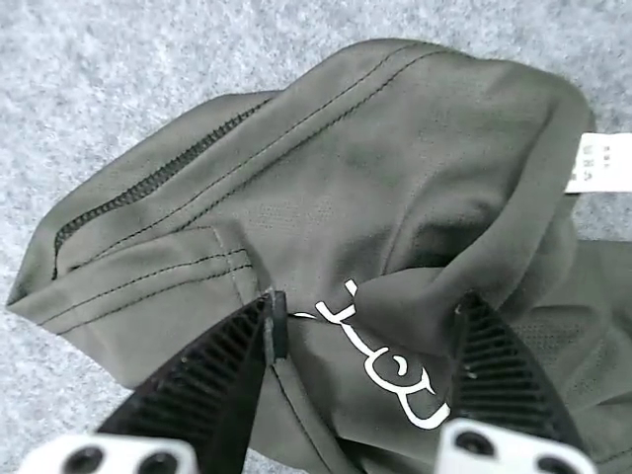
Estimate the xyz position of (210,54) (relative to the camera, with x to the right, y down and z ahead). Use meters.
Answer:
(-0.033, -0.062, 0.159)

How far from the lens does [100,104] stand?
6.42 inches

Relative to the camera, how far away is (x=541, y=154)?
140 mm

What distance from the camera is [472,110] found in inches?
5.63

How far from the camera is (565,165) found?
0.460ft

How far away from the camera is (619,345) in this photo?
0.513 feet

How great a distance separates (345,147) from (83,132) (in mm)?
96

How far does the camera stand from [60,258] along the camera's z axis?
160 millimetres

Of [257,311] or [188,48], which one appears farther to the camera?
[188,48]

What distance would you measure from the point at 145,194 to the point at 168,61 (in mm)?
48

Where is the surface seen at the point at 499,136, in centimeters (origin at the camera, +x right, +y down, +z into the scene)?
(6.2, -3.0, 14.3)

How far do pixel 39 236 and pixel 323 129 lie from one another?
0.11 metres

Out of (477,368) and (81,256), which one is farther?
(81,256)

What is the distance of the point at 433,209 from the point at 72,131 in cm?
13.2

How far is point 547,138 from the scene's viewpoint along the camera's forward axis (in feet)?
0.46

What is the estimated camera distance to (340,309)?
0.534 feet

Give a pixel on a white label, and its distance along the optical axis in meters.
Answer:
[592, 162], 0.152 meters
